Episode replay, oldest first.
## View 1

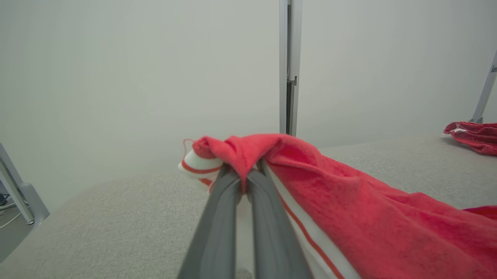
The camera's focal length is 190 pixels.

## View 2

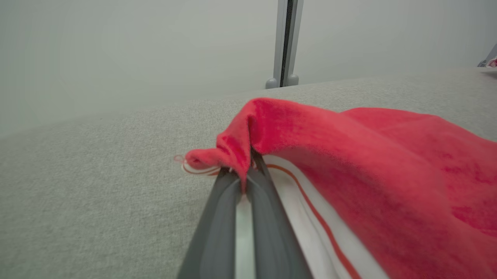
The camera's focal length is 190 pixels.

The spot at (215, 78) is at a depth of 58.0 centimeters.
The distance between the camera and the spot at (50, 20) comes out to 39.5 centimeters.
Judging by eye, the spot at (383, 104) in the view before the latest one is 81.7 centimeters from the camera.
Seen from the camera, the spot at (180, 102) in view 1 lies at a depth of 66.2 centimeters.
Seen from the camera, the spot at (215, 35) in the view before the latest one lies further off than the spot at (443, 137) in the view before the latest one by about 12.1 centimeters.
